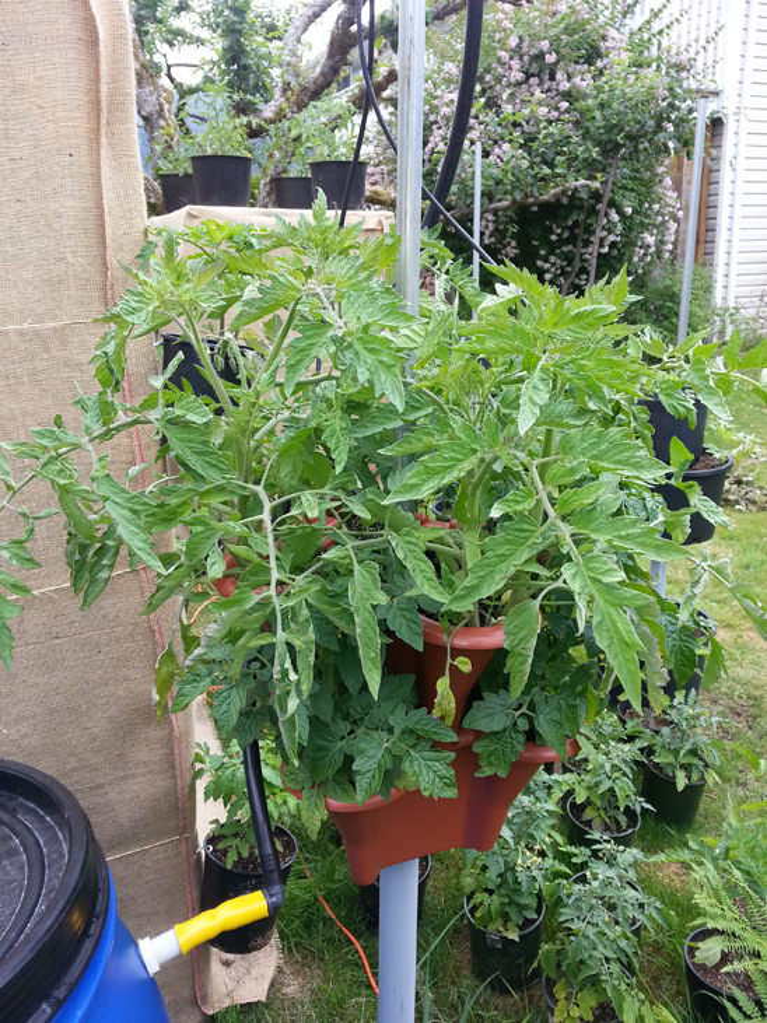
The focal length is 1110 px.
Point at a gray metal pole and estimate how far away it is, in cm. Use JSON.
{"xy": [693, 217], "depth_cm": 319.8}
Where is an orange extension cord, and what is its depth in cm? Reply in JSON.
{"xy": [342, 928], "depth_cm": 227.5}
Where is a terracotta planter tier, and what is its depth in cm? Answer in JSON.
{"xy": [434, 817], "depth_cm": 135.0}
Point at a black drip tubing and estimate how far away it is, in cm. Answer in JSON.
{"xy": [263, 829], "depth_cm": 142.2}
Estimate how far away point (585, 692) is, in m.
1.272
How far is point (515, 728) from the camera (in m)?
1.262
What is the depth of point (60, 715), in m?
1.786
